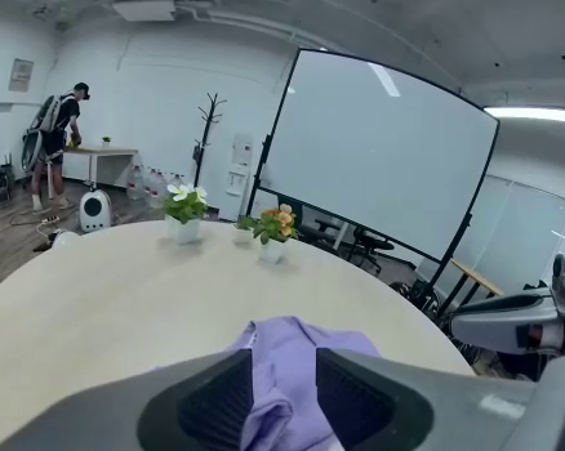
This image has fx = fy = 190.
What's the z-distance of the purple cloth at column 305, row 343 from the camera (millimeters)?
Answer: ~269 millimeters
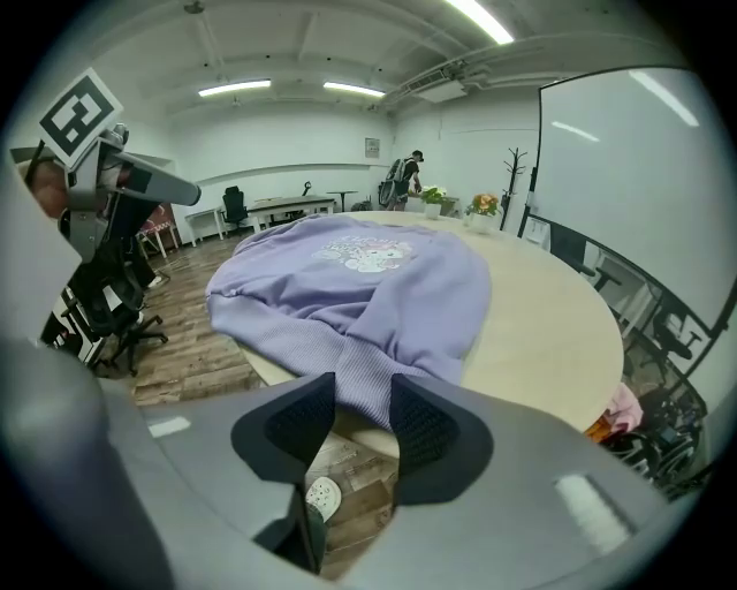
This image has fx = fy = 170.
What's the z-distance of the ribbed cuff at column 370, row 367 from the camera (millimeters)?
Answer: ~110 millimeters
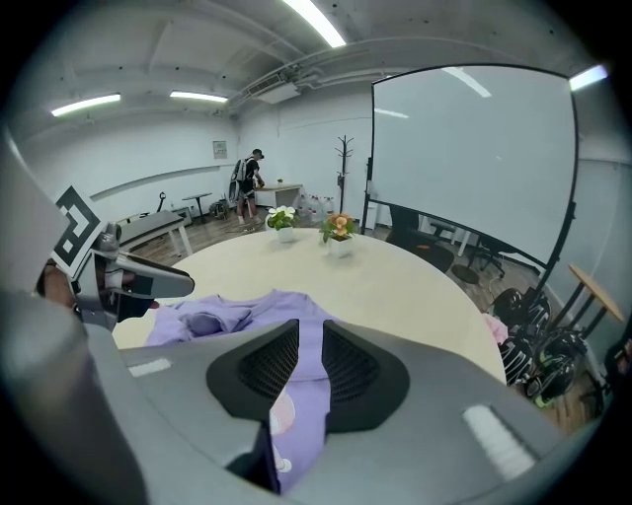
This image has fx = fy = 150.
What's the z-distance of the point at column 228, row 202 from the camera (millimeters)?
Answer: ~4354 millimeters
